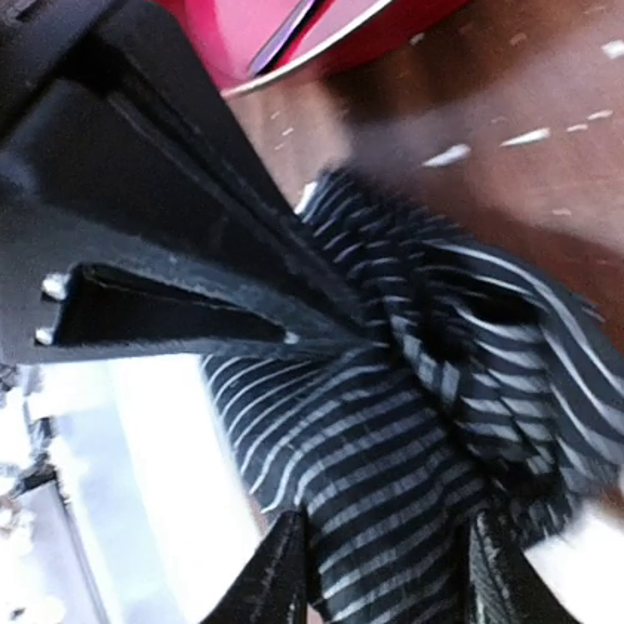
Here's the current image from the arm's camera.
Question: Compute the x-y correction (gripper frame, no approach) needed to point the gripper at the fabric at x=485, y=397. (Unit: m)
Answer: The offset is 0.020 metres to the right and 0.022 metres up.

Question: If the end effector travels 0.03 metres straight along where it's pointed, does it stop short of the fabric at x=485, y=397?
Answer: No.

